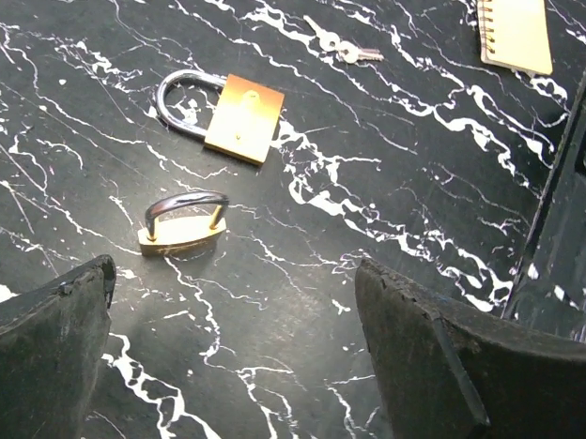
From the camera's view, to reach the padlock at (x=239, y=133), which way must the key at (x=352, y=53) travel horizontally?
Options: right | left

left

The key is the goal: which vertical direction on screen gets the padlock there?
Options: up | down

up

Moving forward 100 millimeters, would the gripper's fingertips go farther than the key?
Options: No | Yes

No

